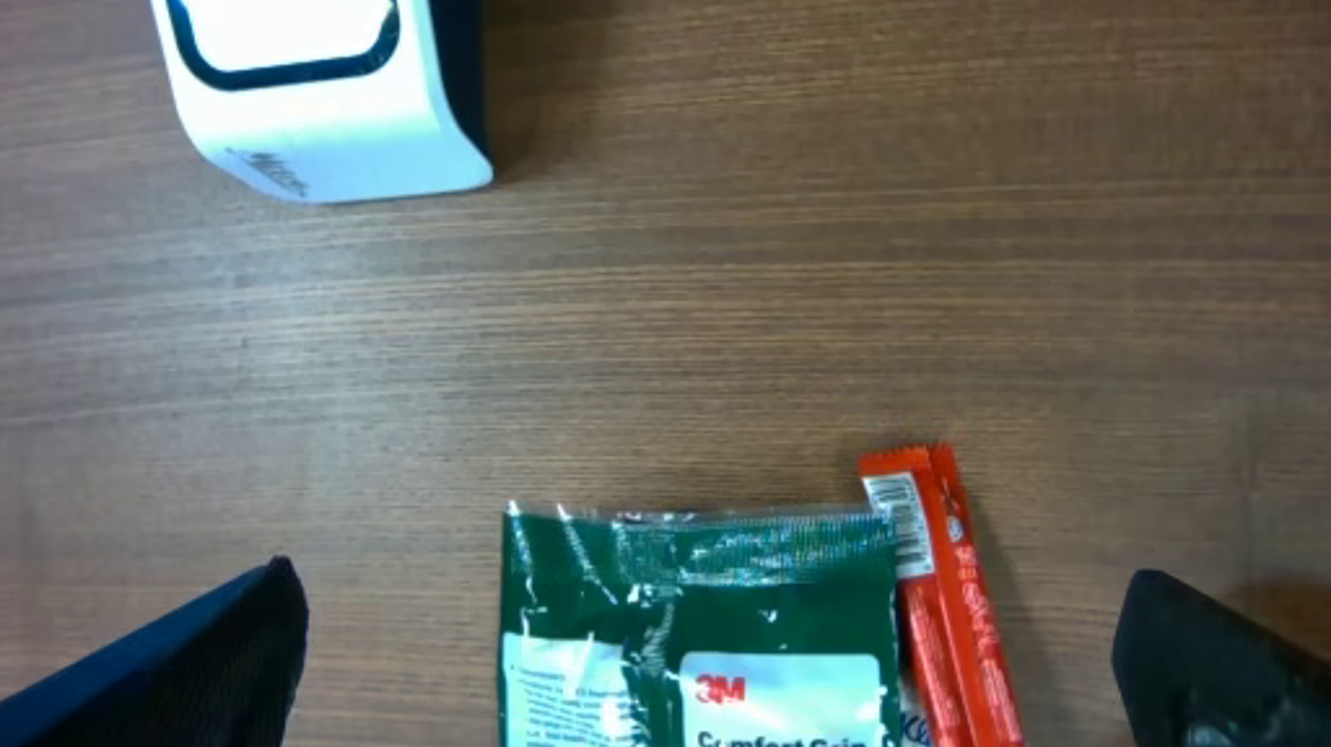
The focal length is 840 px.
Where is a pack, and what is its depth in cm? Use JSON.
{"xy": [699, 626], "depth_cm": 26.0}
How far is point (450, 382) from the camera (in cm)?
30.6
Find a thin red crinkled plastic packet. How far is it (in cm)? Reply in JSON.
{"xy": [911, 475], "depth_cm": 27.0}
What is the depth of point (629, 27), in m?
0.307
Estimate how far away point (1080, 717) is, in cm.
26.8
